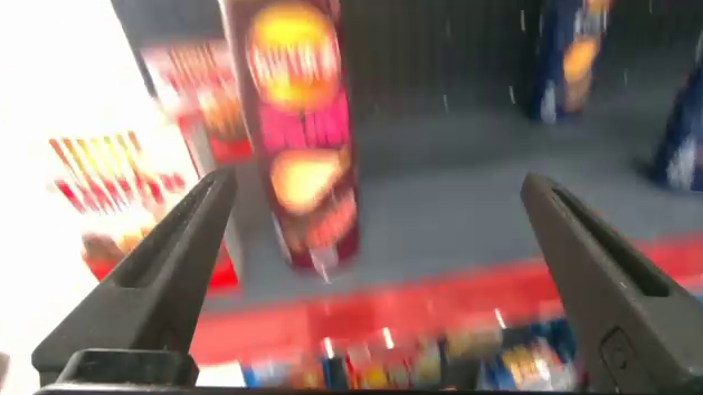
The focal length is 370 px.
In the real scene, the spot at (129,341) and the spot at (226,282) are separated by 193mm, point to point.
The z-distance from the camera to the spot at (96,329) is 68mm.
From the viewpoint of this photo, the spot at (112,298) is 74mm away.
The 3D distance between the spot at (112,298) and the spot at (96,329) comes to 8mm.
